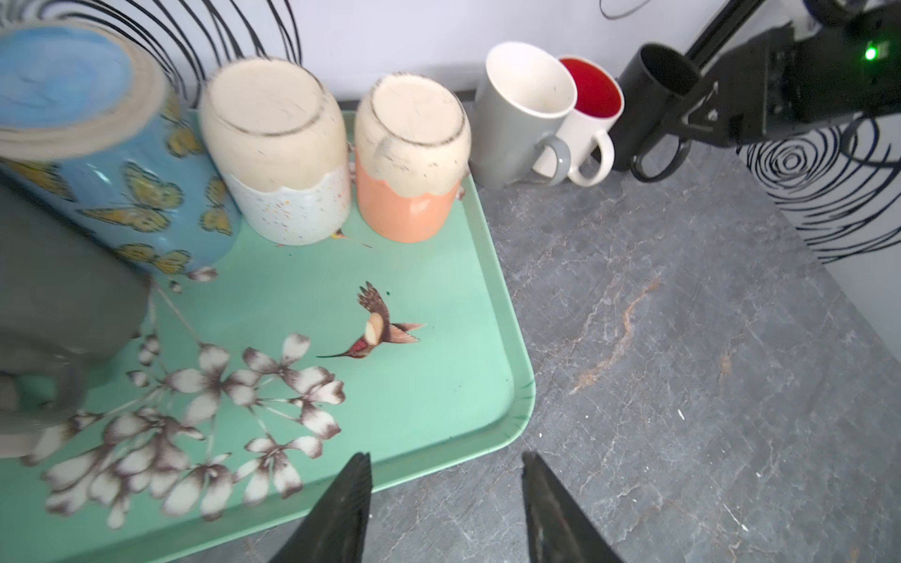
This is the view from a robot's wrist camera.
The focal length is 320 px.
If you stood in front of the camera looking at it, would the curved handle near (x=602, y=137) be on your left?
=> yes
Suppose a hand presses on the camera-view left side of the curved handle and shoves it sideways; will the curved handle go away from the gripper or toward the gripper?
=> away from the gripper
